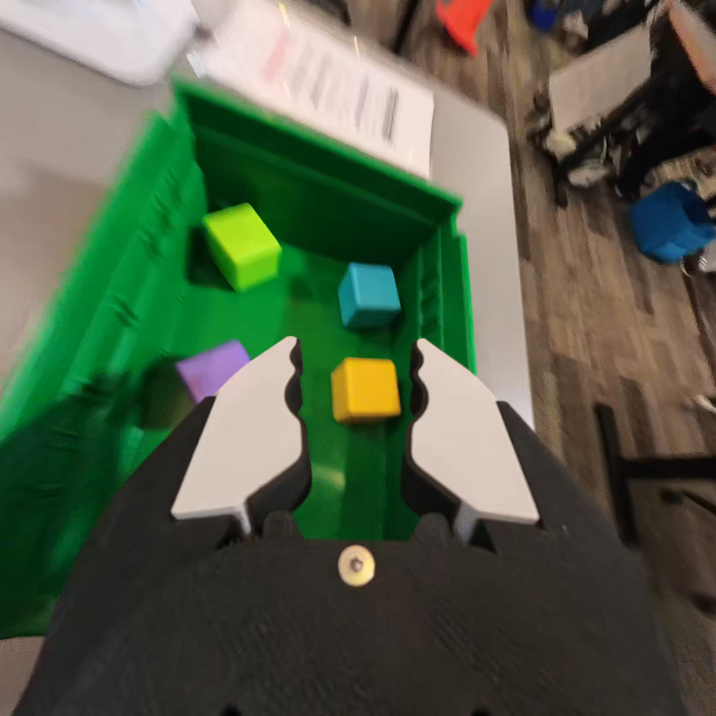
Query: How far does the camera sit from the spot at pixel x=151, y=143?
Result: 16.7 cm.
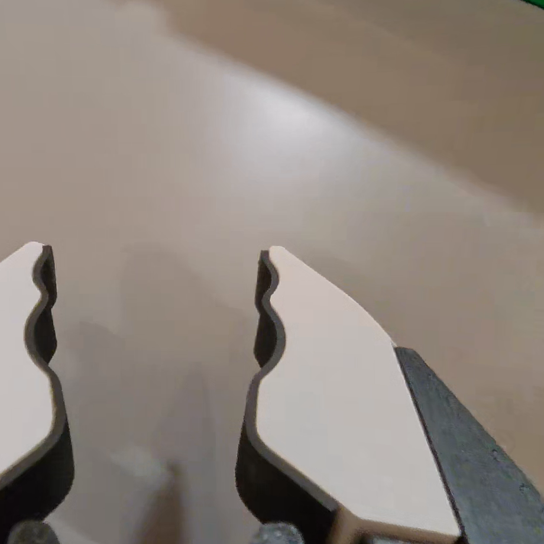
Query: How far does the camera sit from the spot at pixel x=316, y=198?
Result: 22.3 cm.
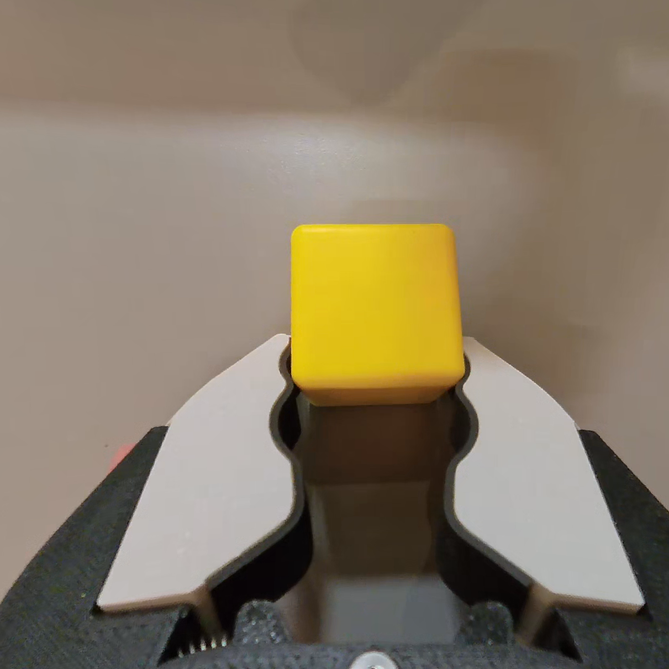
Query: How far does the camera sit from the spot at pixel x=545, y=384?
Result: 14.1 cm.
